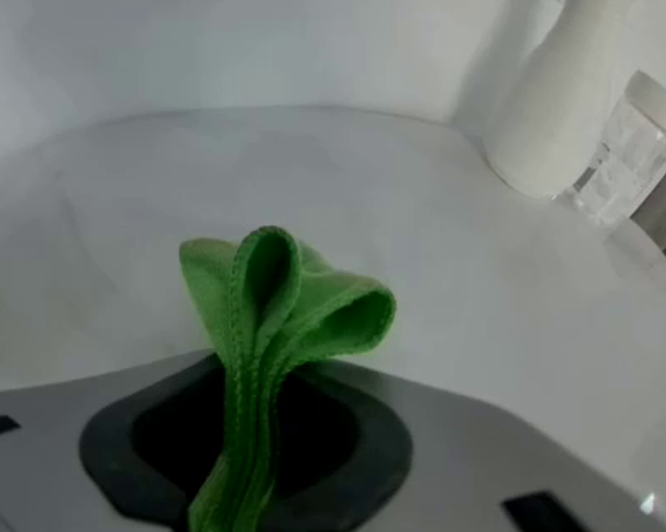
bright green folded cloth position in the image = column 286, row 300
